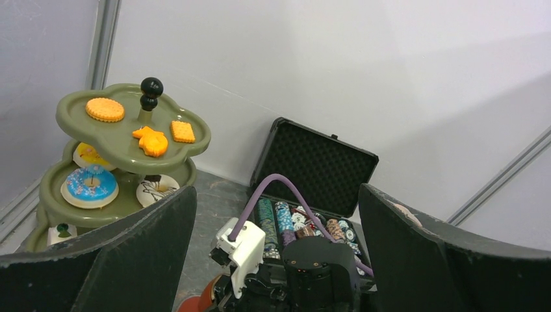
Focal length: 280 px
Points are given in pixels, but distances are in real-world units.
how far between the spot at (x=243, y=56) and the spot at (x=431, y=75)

49 centimeters

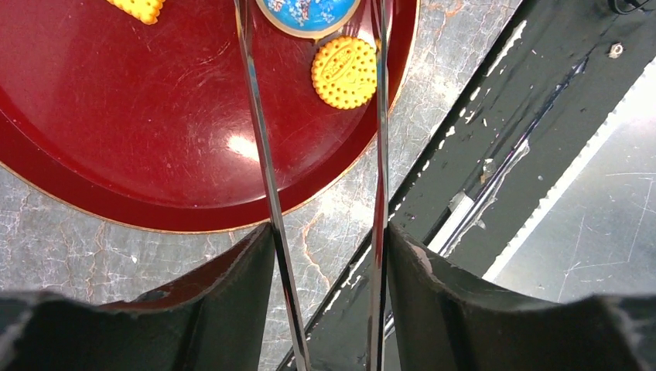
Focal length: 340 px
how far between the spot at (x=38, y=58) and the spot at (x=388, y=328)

34 centimeters

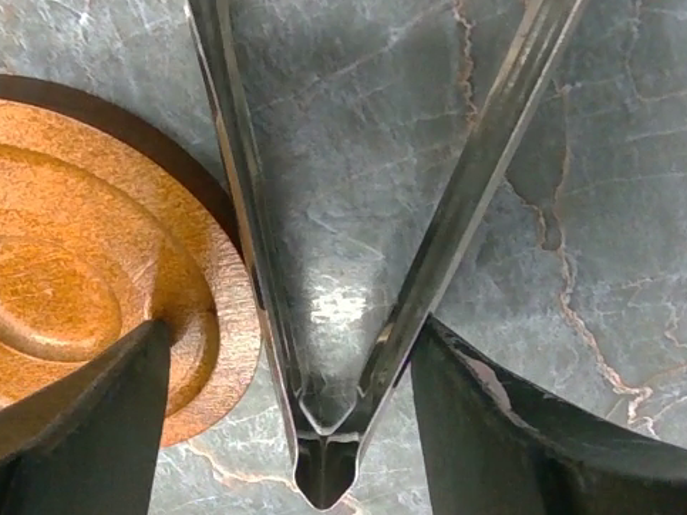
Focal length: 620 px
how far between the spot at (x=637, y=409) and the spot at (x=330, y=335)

9 centimeters

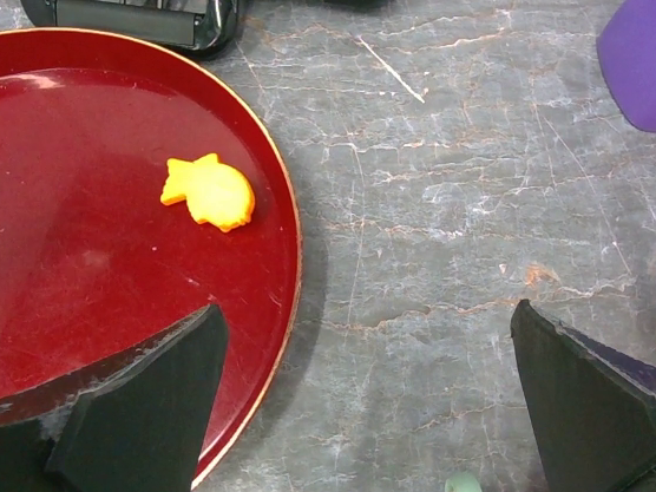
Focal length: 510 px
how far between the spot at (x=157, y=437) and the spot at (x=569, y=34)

37 centimeters

